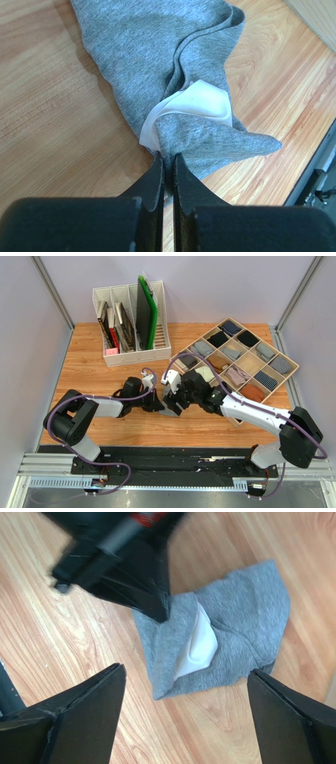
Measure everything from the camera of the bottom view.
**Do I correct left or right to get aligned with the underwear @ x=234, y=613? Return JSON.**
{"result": "right"}

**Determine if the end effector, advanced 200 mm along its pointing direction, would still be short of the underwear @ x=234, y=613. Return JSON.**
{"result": false}

